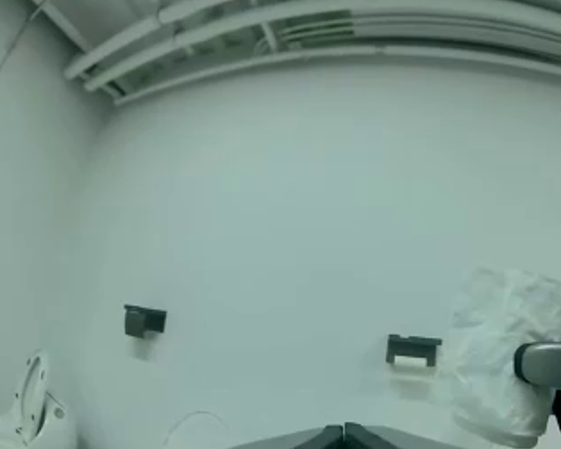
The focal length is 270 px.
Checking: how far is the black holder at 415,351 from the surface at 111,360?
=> around 140.3 cm
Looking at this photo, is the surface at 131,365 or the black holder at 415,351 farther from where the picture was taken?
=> the surface at 131,365
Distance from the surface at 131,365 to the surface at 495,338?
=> around 142.9 cm
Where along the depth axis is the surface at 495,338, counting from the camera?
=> around 12.4 cm
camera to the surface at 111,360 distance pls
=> around 116.7 cm
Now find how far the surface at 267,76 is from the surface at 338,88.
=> around 46.0 cm
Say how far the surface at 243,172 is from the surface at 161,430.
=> around 122.3 cm
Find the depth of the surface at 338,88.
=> around 136.0 cm
